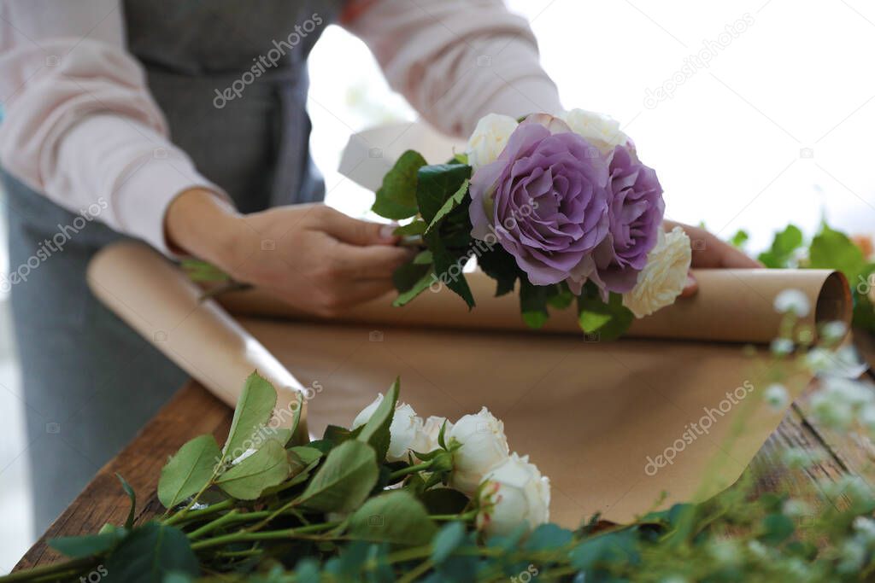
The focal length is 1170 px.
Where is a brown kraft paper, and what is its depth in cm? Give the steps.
Location: (508, 369)
Edge pixels: (99, 295), (792, 395)
Span in the image = √((792 − 99)² + (395 − 295)²) = 700 px
True span ≈ 58.7 cm
Depth = focal length × true span ÷ span in the image = 1170 × 58.7 ÷ 700 = 98.1 cm
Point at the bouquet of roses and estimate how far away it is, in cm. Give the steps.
Location: (541, 219)
Edge pixels: (378, 190), (688, 248)
Span in the image = √((688 − 378)² + (248 − 190)²) = 315 px
True span ≈ 22.3 cm
Depth = focal length × true span ÷ span in the image = 1170 × 22.3 ÷ 315 = 82.8 cm
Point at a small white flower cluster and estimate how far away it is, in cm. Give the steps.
Location: (475, 464)
Edge pixels: (373, 401), (549, 513)
Span in the image = √((549 − 373)² + (513 − 401)²) = 209 px
True span ≈ 11.9 cm
Depth = focal length × true span ÷ span in the image = 1170 × 11.9 ÷ 209 = 66.6 cm
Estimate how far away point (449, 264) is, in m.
0.862
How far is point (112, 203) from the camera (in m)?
1.067
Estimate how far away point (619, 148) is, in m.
0.825
